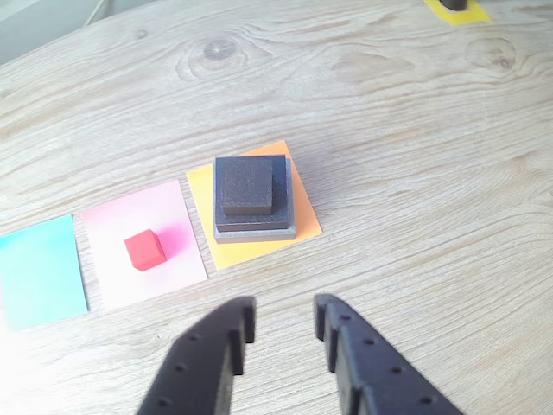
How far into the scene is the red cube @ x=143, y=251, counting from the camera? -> The estimated depth of the red cube @ x=143, y=251 from the camera is 36.9 cm.
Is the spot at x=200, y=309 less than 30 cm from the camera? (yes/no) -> no
